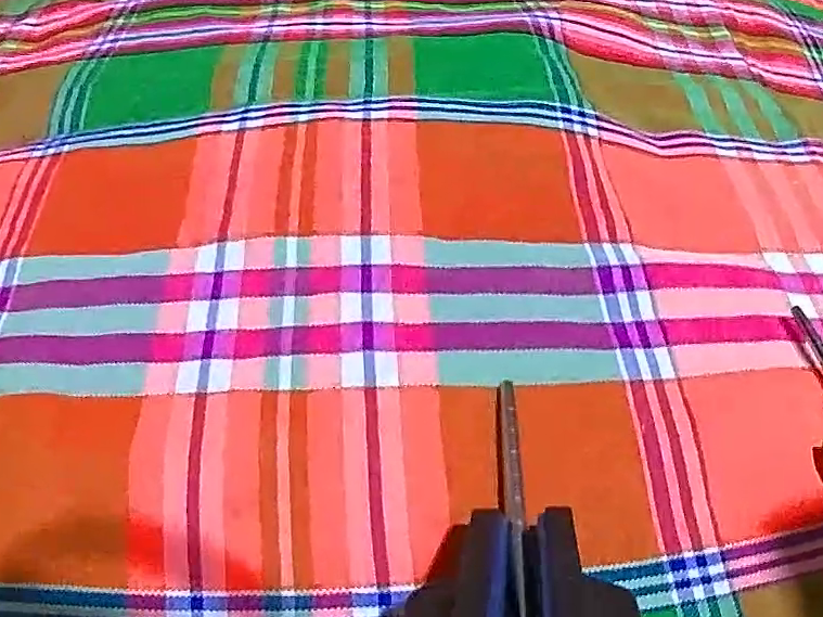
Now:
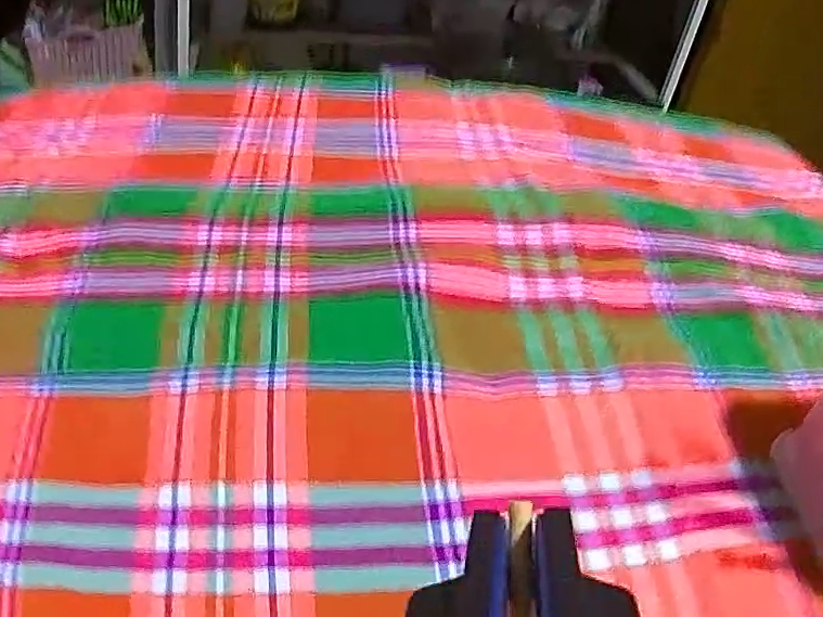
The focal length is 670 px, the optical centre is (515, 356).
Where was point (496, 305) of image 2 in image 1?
[645, 62]
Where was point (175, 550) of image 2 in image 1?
[216, 329]
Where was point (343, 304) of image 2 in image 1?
[458, 40]
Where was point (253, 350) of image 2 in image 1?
[339, 85]
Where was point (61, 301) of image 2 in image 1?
[84, 60]
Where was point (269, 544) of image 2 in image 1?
[365, 317]
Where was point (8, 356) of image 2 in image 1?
[8, 125]
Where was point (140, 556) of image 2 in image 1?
[162, 341]
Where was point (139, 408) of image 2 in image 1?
[177, 154]
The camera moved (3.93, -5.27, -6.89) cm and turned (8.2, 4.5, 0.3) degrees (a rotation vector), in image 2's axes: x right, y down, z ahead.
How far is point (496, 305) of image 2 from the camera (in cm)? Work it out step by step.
In image 1: (645, 62)
Lens distortion: too large to triangulate
Depth by eye: about 31.7 cm
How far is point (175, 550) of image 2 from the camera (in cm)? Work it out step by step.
In image 1: (216, 329)
Lens distortion: too large to triangulate
Depth by eye: about 20.0 cm
